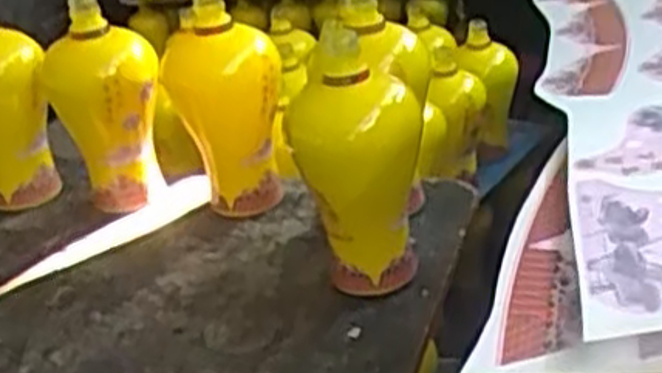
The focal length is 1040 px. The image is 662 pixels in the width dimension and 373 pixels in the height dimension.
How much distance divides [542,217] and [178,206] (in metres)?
0.713

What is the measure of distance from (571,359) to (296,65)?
42.43 inches

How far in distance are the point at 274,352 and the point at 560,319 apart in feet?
1.571

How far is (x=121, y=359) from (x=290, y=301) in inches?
5.48

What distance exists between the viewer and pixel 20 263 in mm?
957

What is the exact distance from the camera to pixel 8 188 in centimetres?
102.3

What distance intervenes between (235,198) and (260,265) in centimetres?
8.7

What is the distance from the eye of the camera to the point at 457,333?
1.664 meters

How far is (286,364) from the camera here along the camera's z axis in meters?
0.779

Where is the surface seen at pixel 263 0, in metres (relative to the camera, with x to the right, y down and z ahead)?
(-0.135, -0.374, 2.104)

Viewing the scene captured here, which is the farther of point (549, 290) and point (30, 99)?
point (30, 99)

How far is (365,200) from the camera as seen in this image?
78.7 cm

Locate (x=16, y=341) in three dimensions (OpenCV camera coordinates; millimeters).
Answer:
(-250, 123, 854)

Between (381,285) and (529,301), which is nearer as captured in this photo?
(529,301)

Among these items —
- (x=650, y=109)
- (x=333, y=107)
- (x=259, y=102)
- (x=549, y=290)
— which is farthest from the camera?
(x=259, y=102)

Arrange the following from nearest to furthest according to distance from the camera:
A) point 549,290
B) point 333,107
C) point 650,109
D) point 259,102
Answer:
1. point 549,290
2. point 650,109
3. point 333,107
4. point 259,102

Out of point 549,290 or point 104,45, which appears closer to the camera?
point 549,290

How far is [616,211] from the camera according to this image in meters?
0.366

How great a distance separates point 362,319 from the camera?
2.665ft

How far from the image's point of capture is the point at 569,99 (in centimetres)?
45.7

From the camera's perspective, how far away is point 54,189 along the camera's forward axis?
1.050 meters

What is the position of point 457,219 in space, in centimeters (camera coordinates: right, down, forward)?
(11.4, 2.9, 94.1)

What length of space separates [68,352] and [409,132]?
31.7 centimetres
